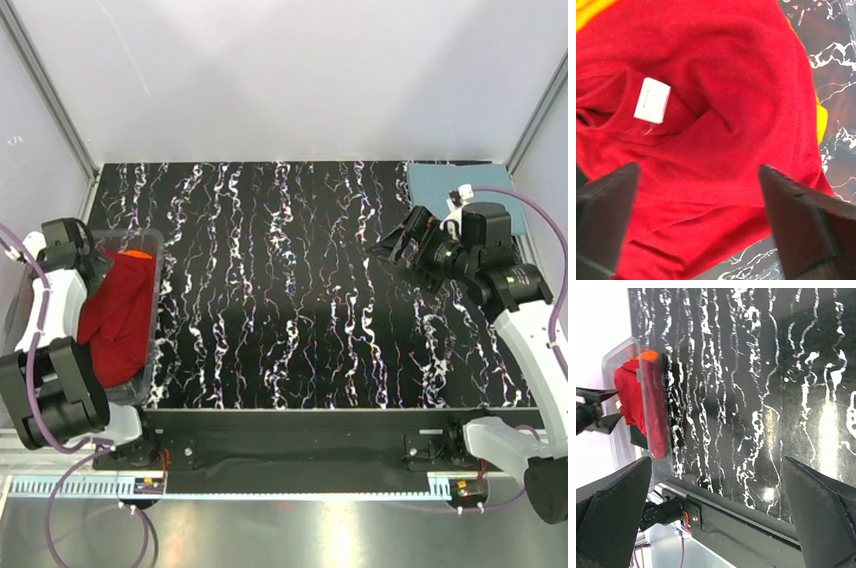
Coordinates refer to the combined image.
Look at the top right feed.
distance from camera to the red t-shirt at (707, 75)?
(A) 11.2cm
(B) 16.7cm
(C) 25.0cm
(B) 16.7cm
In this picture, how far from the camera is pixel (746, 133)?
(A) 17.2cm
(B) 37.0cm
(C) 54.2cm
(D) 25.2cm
(A) 17.2cm
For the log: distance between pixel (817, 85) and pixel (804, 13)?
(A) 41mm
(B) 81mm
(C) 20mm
(B) 81mm
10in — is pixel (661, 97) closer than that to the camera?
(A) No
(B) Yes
(B) Yes
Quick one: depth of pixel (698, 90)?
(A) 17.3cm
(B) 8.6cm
(A) 17.3cm
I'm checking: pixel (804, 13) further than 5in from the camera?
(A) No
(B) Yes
(B) Yes
